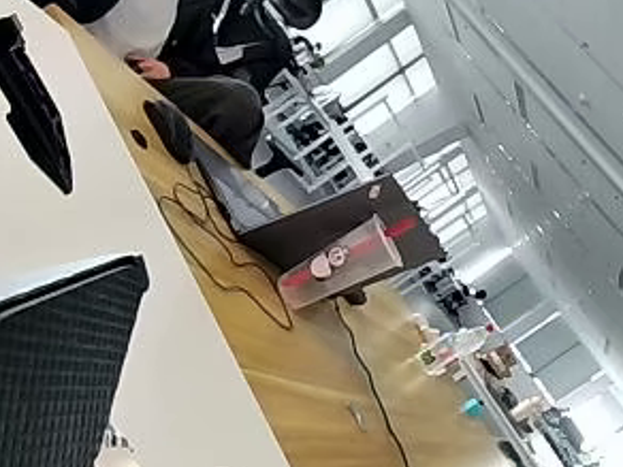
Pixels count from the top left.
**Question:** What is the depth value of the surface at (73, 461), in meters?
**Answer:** The camera is 0.086 m from the surface at (73, 461).

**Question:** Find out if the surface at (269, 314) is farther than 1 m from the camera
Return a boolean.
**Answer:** false

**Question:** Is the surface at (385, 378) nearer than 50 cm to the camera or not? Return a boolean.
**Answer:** false

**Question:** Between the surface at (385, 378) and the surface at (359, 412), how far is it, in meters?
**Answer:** roughly 0.255 m

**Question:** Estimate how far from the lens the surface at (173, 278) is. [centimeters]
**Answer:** 64.9 cm or so.

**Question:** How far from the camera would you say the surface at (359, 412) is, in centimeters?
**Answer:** Somewhere near 88.6 cm.

